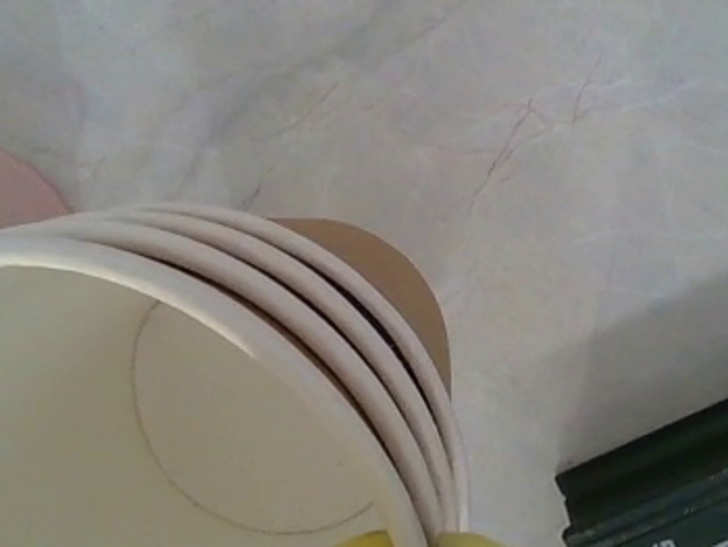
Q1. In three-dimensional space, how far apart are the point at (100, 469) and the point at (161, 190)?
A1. Roughly 4.6 inches.

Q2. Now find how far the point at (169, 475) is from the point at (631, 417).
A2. Roughly 5.3 inches.

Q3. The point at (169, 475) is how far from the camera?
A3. Roughly 6.5 inches.

